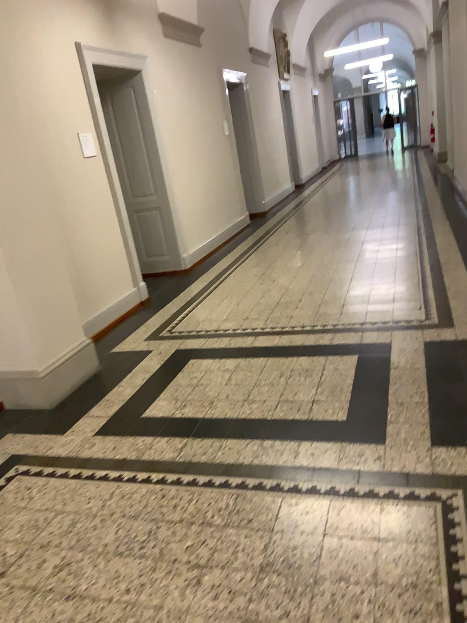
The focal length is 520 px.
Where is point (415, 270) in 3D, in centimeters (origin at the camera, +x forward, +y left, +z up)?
(487, -171, 37)

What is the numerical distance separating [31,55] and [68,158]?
2.68ft

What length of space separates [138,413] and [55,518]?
90cm

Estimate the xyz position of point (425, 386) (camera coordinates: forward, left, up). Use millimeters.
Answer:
(2875, -1063, -429)

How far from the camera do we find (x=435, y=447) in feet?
7.73

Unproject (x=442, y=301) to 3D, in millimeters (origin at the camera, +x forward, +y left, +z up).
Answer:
(4066, -1636, 62)

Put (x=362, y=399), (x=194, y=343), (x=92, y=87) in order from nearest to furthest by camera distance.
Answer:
(x=362, y=399), (x=194, y=343), (x=92, y=87)

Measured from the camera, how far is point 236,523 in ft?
6.91

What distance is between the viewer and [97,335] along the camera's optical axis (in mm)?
4652

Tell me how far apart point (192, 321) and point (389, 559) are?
3.06 m

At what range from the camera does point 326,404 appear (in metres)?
2.90

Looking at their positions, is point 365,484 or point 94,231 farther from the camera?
point 94,231

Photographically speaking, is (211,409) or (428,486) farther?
(211,409)

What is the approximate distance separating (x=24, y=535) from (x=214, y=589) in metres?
0.94

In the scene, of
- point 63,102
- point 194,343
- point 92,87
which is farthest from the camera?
point 92,87

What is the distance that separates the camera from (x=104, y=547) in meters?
2.09

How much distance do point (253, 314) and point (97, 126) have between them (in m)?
2.31

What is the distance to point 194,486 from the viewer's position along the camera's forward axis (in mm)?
2377

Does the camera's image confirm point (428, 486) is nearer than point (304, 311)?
Yes

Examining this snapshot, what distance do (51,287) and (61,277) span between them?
136mm

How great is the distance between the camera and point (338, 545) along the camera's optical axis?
1.91 meters

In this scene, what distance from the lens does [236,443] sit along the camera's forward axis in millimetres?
2658

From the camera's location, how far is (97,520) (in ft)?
7.39
